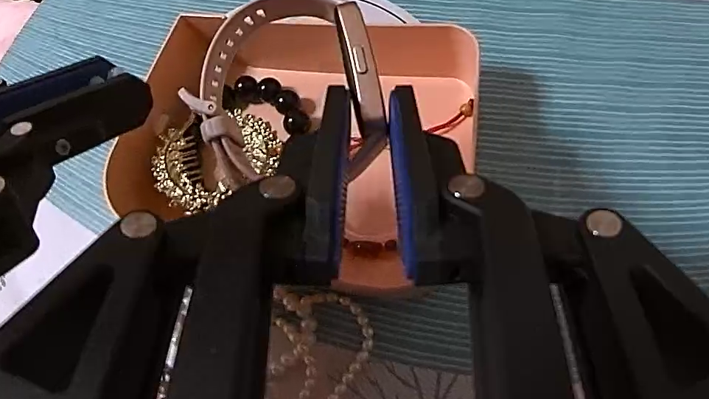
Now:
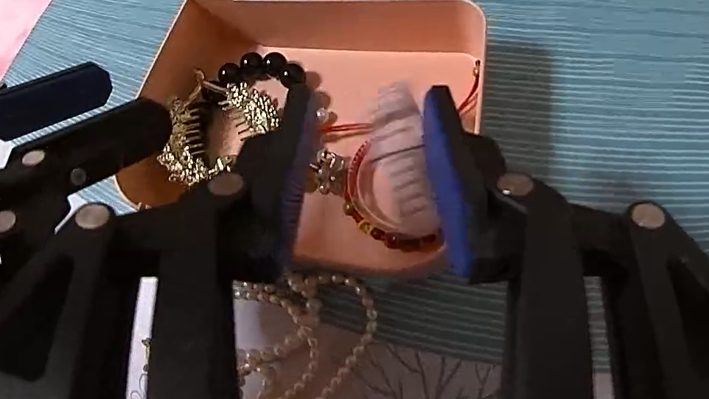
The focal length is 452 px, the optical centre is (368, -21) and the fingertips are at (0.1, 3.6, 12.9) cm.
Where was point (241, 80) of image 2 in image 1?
[235, 104]
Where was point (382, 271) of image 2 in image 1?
[378, 290]
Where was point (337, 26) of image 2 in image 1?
[329, 50]
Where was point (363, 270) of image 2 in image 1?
[359, 289]
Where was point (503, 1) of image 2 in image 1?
[492, 28]
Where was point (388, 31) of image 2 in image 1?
[381, 56]
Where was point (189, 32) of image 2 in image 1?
[182, 51]
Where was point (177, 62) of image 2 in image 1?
[169, 82]
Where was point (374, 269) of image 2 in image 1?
[370, 288]
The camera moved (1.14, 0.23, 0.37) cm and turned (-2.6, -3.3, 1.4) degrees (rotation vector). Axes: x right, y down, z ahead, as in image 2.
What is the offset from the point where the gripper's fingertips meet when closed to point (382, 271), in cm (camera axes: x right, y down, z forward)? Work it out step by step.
Same point in image 1: (378, 290)
Lens distortion: too large to triangulate
Depth ≈ 13.9 cm
Right of the camera ≈ 0.5 cm
Down from the camera ≈ 10.6 cm
Offset = (right, down, depth) − fingertips = (0.5, 10.6, 13.9) − (0.1, 3.6, 12.9) = (0.4, 7.0, 1.0) cm
Would the fingertips close on that exact spot? no
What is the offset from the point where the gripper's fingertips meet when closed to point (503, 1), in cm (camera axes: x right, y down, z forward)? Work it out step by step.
Same point in image 1: (492, 28)
Lens distortion: small
With the camera's turn undone = (492, 28) rotated by (2.6, 3.3, -1.4) degrees = (521, 5)
Shift in x = 521 − 503 = 18 px
Pixels from centre = 521 − 368 = 153 px
Depth = (focal length × move right − pixels from centre × move ahead) ÷ shift = (452 × 1.14 − 153 × 0.37) ÷ 18 = (515.28 − 56.61) ÷ 18 = 458.67 ÷ 18 = 25.5 cm
Right of the camera ≈ 7.8 cm
Down from the camera ≈ 1.3 cm
Offset = (right, down, depth) − fingertips = (7.8, 1.3, 25.5) − (0.1, 3.6, 12.9) = (7.7, -2.3, 12.6) cm
Would the fingertips close on that exact spot? no
